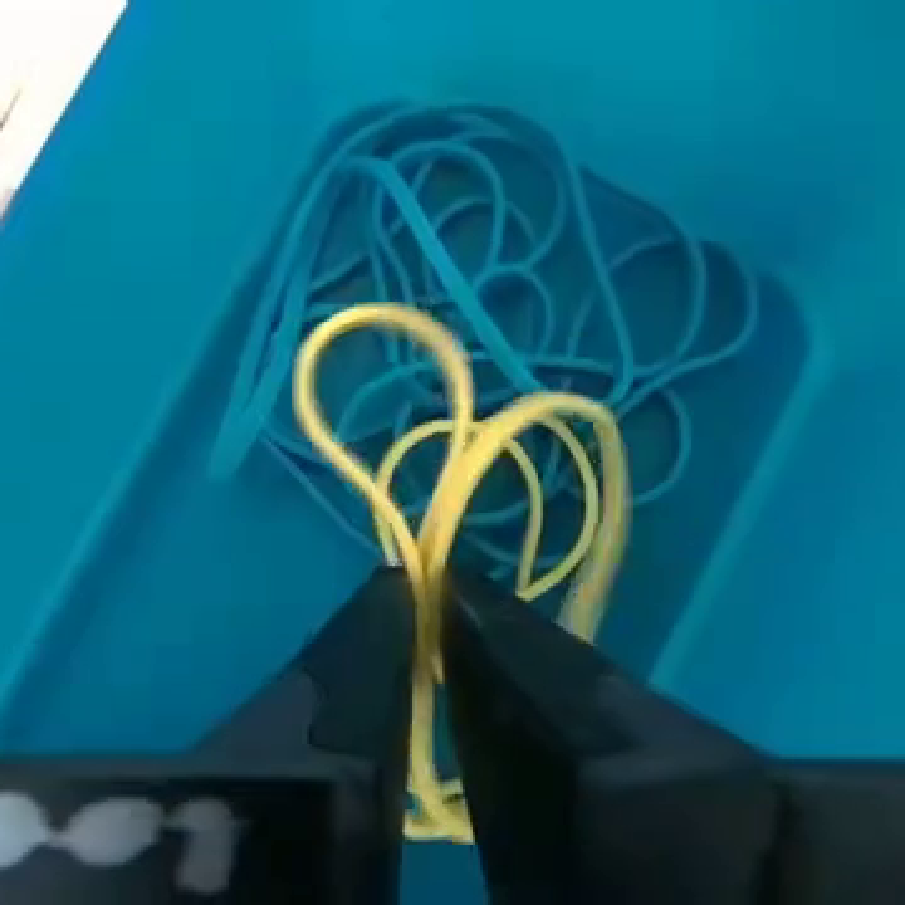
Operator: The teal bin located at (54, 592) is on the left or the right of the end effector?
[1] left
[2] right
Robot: 1
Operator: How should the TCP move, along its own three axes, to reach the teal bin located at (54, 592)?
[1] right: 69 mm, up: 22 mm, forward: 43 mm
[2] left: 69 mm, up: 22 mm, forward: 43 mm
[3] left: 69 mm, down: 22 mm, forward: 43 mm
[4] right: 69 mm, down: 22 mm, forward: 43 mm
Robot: 3
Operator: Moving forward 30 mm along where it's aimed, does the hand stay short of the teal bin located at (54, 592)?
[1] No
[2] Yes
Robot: 2
